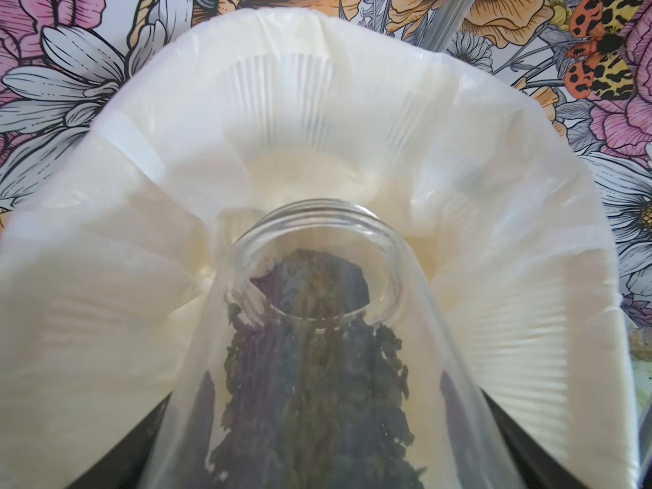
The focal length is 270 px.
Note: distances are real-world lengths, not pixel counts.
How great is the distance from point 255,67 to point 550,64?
21.53 inches

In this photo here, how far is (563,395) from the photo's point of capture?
13.4 cm

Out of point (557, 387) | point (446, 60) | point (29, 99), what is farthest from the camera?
point (29, 99)

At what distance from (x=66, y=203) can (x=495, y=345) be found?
0.229 meters

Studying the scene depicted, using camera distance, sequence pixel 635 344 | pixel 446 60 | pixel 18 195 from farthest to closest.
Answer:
pixel 635 344, pixel 18 195, pixel 446 60

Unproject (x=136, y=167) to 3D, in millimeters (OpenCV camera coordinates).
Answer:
(-87, -33, 126)

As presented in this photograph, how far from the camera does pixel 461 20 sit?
528 millimetres

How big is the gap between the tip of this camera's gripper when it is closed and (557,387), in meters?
0.122

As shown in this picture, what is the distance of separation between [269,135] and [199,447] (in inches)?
7.51

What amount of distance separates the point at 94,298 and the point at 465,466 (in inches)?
5.91

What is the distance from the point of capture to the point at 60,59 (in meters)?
0.238

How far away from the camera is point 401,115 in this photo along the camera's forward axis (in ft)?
0.649

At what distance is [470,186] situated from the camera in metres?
0.205

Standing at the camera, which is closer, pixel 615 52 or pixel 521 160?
pixel 521 160

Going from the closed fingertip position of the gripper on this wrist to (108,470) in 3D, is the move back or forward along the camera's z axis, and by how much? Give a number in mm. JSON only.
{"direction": "back", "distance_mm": 36}

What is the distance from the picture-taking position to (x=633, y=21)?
1.199ft

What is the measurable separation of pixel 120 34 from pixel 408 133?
0.276m

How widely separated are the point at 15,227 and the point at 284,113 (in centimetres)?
16.1

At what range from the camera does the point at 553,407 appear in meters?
0.135

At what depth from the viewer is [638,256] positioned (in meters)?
0.493

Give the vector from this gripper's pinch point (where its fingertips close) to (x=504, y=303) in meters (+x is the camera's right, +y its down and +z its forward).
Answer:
(0.114, -0.012, 0.080)

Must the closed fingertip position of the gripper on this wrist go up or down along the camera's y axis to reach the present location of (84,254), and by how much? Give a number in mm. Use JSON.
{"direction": "up", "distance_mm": 44}

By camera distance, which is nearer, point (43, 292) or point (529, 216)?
point (43, 292)

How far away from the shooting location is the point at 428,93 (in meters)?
0.181

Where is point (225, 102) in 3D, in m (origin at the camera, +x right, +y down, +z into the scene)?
(-0.061, -0.081, 0.165)

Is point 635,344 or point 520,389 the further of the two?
point 635,344

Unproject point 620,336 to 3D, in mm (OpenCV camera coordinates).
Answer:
(137, 40, 126)
